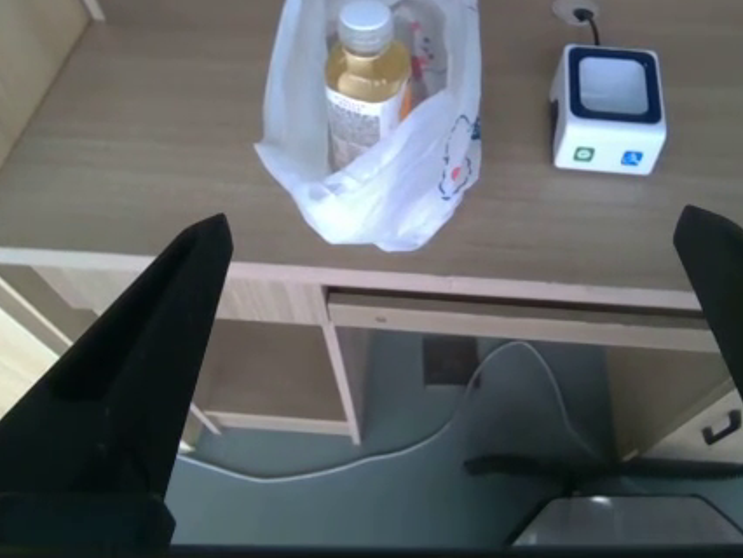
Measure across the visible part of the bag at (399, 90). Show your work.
True size ≈ 17.7 cm
Edges: (265, 90), (478, 90)
Size in the image = 478 - 265 = 213 px
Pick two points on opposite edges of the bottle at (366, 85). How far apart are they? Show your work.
True size ≈ 6.2 cm
Edges: (327, 85), (408, 85)
Size in the image = 408 - 327 = 81 px
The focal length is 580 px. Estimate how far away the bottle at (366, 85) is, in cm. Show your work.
Depth = focal length * true size / size in the image = 580 * 6.2 / 81 = 44.4 cm
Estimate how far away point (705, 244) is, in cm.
11.6
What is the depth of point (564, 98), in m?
0.538
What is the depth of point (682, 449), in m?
0.941
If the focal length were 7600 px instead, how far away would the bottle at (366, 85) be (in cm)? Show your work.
Depth = focal length * true size / size in the image = 7600 * 6.2 / 81 = 581.7 cm
